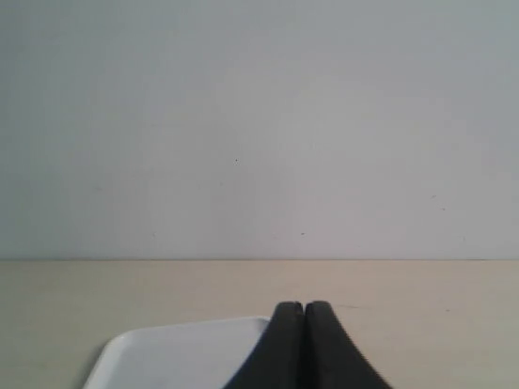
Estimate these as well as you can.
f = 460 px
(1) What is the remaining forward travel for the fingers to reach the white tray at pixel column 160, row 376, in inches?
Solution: It's 11.6 inches.
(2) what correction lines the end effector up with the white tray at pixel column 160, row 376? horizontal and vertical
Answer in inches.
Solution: It needs 5.6 inches to the left and 10.2 inches down.
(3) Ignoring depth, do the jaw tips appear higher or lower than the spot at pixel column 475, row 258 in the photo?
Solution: The jaw tips are lower in the photo.
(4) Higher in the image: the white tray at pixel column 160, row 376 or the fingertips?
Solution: The fingertips are higher in the image.
